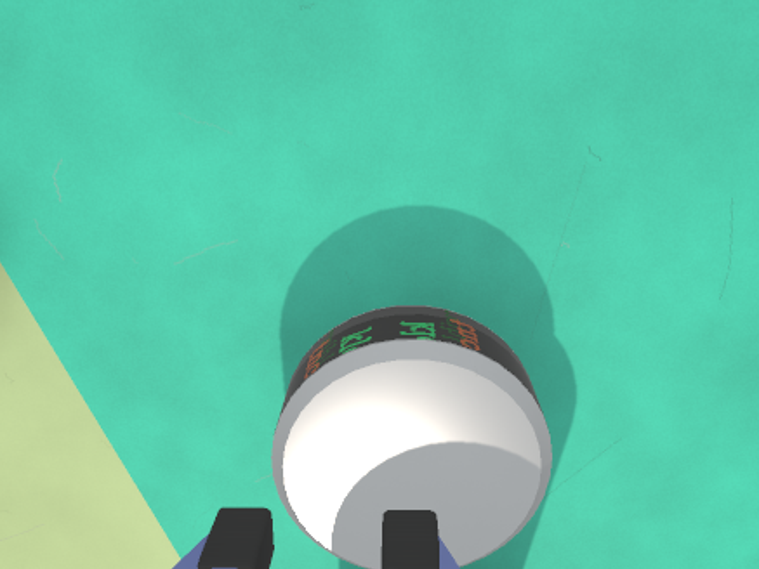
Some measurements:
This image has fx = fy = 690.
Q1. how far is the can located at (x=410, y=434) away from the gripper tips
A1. Around 9.2 centimeters to the can located at (x=410, y=434).

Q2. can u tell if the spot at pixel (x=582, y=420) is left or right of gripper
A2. Right, that's it.

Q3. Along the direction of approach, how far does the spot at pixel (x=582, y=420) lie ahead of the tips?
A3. Around 12.2 centimeters forward.

